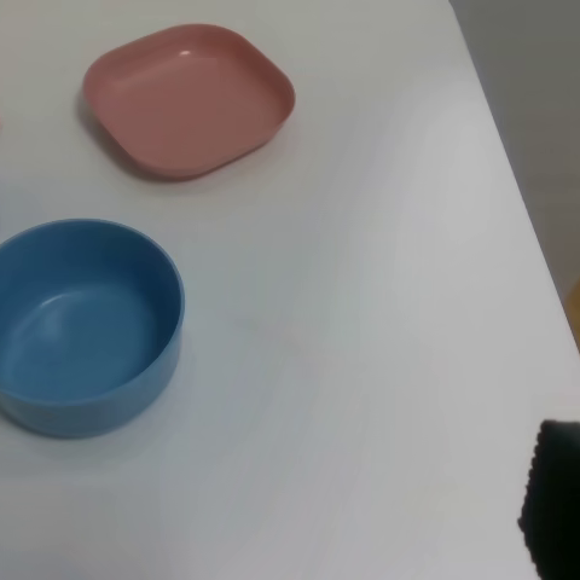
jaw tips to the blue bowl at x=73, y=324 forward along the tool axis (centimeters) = 27.9
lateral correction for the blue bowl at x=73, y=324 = left
